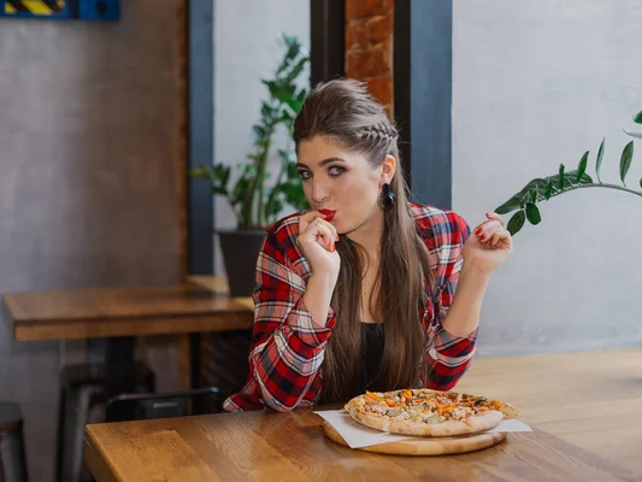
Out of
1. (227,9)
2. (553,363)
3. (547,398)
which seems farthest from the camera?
(227,9)

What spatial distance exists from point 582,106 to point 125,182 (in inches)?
97.6

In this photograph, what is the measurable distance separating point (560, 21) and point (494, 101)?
0.29 meters

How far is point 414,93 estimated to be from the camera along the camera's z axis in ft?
7.70

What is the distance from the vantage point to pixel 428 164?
7.82ft

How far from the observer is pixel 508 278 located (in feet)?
8.18

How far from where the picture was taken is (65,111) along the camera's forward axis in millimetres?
4306

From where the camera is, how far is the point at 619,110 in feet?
8.35

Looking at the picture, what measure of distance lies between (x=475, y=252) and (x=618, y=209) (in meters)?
0.91

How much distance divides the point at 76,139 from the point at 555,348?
2602mm

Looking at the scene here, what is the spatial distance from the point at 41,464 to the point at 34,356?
49 centimetres

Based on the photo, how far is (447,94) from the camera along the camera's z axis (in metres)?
2.39

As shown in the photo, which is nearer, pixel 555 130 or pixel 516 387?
pixel 516 387

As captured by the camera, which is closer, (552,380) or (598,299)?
(552,380)

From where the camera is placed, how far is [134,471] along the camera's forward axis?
4.42ft

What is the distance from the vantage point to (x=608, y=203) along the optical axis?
8.36 feet

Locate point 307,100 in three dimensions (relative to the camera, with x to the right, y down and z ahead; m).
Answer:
(-0.03, -0.28, 1.93)

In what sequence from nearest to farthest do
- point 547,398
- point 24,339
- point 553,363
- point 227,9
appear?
point 547,398, point 553,363, point 24,339, point 227,9

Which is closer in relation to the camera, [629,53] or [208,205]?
[629,53]

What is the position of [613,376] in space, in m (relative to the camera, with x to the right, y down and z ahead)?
(0.66, 0.31, 2.16)

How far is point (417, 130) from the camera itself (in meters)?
2.36

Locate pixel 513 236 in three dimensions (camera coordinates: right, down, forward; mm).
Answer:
(502, -11, 2483)

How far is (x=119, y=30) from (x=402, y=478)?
11.4 feet
